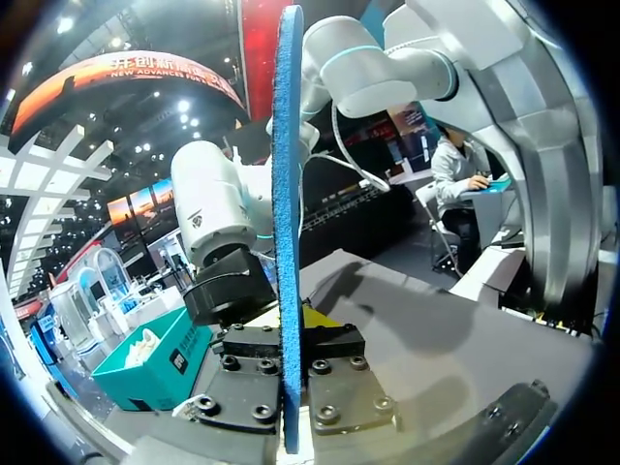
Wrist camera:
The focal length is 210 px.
The spot at (255, 82) — depth?
=> 3.49m from the camera.
How far is the spot at (246, 357) to the spot at (255, 82)?
=> 4.84m or so.
What's the camera depth reading for the spot at (154, 299)?
=> 3.33m from the camera.
What is the distance between the camera and the spot at (407, 150)?
=> Approximately 3.86m.
Camera distance of the spot at (159, 113)?
=> The depth is 3.25m.
What distance is the spot at (460, 152) from the camera at?
=> Looks like 0.97m.
Is the spot at (422, 297) or the spot at (246, 357) the nearer one?
=> The spot at (246, 357) is closer.
How far apart are the spot at (422, 297) and the spot at (154, 299) in real space, point to point?
=> Somewhere around 4.69m.
